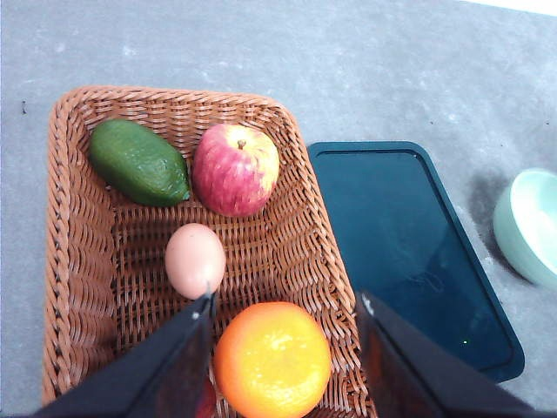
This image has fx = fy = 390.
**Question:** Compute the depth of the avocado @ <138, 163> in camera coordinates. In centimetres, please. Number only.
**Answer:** 30

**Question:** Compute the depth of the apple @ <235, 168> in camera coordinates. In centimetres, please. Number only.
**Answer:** 30

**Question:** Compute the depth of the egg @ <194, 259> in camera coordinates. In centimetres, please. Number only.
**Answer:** 28

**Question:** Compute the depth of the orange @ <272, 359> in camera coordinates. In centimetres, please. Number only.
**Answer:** 25

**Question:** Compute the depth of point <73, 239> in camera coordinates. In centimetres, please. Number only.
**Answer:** 26

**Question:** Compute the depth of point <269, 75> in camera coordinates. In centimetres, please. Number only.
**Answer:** 48

